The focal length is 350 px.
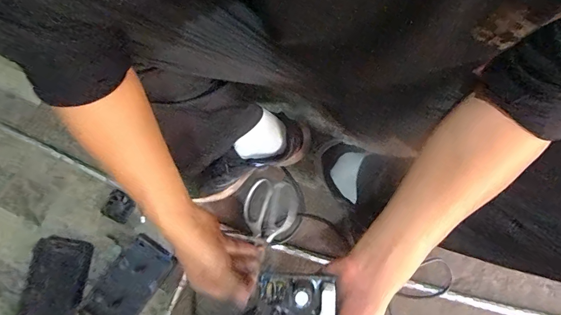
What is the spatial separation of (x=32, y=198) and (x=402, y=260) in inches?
27.43

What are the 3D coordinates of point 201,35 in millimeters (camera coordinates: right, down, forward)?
(-91, -142, 412)

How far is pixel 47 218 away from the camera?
69.8 centimetres

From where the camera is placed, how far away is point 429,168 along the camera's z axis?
14.09 inches

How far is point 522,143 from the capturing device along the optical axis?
1.030ft

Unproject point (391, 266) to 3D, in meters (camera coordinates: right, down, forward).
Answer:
(0.111, 0.108, 0.350)

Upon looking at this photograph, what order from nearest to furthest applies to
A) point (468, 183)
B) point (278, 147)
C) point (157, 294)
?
point (468, 183)
point (278, 147)
point (157, 294)

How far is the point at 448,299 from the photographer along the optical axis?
61.7 centimetres

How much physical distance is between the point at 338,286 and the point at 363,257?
3.9 centimetres

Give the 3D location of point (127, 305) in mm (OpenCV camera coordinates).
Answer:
(-274, 265, 665)

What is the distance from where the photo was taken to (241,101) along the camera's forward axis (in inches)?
20.40

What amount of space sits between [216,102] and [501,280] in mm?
592

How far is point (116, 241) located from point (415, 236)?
1.822 feet

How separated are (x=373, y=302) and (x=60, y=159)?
0.645 metres

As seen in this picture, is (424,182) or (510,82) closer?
(510,82)

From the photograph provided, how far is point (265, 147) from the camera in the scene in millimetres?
583

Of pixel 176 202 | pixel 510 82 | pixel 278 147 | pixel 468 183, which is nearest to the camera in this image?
pixel 510 82

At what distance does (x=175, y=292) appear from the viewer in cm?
64.9

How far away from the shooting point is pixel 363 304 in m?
0.343

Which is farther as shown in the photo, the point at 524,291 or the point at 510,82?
the point at 524,291

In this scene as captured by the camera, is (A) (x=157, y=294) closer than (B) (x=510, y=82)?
No

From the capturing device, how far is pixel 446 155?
1.151 feet

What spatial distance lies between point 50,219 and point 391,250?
2.110 feet
